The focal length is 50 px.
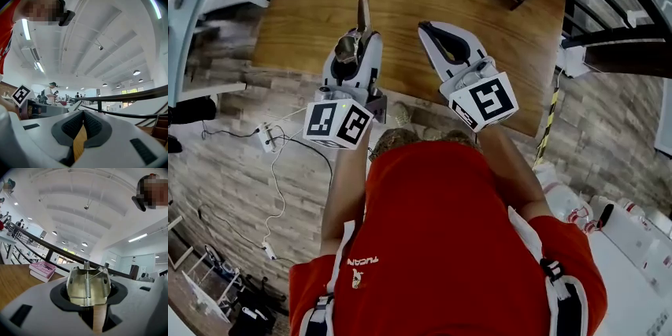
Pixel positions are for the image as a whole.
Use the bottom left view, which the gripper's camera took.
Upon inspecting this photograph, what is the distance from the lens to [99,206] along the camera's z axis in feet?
6.325

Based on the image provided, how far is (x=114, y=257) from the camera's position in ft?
12.291

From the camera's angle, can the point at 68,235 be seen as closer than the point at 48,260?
No

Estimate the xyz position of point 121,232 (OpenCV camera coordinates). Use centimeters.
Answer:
(164.1, -85.7, 173.7)

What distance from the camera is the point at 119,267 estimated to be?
338.0 cm

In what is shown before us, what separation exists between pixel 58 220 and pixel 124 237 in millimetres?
5368

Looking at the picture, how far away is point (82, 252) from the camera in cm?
682.0

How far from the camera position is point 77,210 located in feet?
8.874

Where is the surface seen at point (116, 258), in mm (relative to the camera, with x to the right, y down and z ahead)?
(2784, 568, 3733)

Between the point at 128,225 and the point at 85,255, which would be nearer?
the point at 128,225

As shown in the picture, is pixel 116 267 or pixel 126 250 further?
pixel 116 267

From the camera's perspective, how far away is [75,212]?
2919 mm

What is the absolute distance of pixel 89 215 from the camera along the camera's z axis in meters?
2.835

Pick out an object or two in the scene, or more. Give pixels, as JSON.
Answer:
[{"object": "clip", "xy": [87, 281]}]

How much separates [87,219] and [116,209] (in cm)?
203.3

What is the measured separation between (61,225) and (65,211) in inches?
75.61

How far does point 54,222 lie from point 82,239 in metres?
3.679

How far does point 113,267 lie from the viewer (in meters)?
3.581
